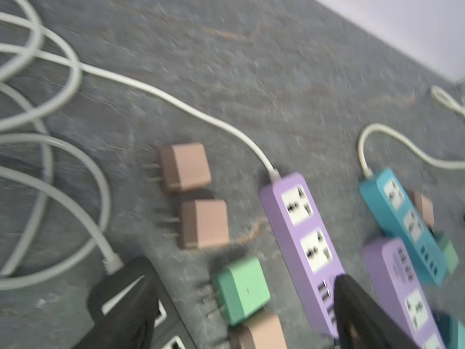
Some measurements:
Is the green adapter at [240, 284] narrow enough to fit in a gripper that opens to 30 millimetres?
nope
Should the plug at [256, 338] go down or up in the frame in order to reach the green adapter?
up
